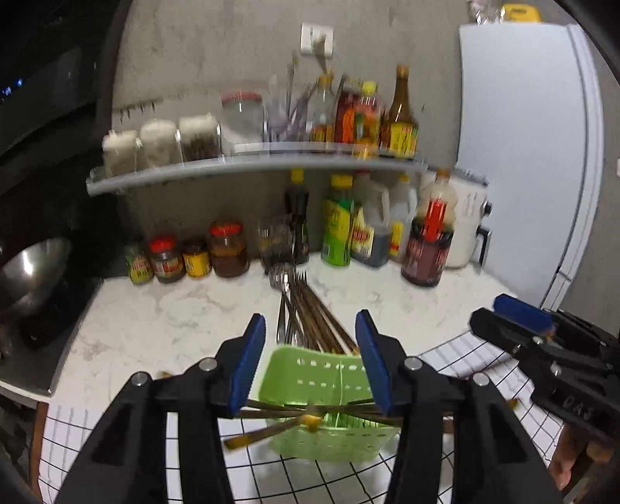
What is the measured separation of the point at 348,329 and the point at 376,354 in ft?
1.23

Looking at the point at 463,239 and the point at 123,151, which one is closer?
the point at 123,151

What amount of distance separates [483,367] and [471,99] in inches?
32.93

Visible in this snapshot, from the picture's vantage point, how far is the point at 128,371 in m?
0.30

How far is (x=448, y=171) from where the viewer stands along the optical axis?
46.6 cm

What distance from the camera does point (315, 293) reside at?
1.745 ft

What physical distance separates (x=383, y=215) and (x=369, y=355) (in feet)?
1.85

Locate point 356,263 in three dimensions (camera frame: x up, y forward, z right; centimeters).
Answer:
(-0.5, 67.6, 13.5)

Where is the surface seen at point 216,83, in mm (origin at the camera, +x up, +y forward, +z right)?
(418, 414, -218)

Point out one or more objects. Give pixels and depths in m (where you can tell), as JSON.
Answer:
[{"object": "steel wok", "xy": [30, 271]}, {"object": "counter", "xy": [174, 317], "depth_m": 0.437}, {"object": "fridge", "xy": [522, 135]}, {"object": "white grid-patterned cloth", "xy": [465, 360], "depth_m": 0.353}, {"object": "grey shelf", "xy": [252, 165], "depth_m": 0.417}, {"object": "light green slotted utensil basket", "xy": [321, 381], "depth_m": 0.252}]

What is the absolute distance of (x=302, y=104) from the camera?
0.43m

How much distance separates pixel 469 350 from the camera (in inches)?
14.74

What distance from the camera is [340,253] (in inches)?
24.96

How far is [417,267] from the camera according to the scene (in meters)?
0.55

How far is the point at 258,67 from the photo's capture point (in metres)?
0.42

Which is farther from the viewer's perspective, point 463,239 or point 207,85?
point 463,239

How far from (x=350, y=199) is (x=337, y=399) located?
0.46 m
